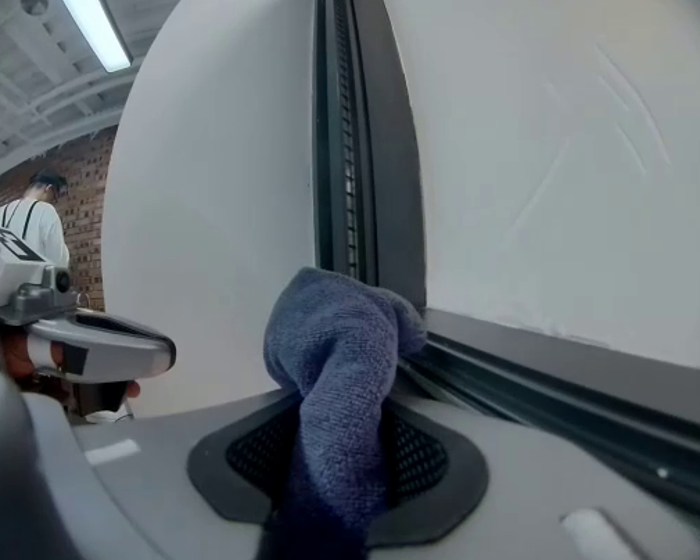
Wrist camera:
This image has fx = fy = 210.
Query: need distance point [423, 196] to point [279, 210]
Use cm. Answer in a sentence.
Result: A string stretched from point [423, 196] to point [279, 210] would measure 16.5cm.
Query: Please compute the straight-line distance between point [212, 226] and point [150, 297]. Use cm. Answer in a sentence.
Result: Taking depth into account, point [212, 226] and point [150, 297] are 12.1cm apart.
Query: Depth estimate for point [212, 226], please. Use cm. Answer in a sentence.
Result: Relative to the camera, point [212, 226] sits at a depth of 22.0cm.
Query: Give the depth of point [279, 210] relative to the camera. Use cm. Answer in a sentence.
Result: Point [279, 210] sits 24.3cm from the camera.
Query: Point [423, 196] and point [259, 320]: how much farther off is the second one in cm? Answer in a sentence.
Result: The range offset of point [259, 320] beyond point [423, 196] is 4.9cm.
